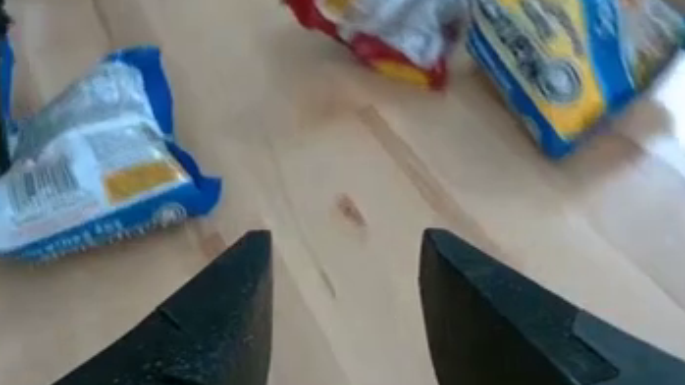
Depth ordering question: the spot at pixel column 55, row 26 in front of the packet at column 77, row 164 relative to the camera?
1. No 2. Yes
1
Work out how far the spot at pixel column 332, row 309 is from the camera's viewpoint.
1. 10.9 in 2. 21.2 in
1
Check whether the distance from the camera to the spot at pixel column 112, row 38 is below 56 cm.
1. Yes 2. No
1
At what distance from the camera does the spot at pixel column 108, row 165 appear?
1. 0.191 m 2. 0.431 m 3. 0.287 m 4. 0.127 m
3
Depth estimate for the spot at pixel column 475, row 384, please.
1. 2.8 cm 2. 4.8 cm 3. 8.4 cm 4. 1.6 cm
3
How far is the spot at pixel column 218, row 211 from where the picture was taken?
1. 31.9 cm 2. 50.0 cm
1
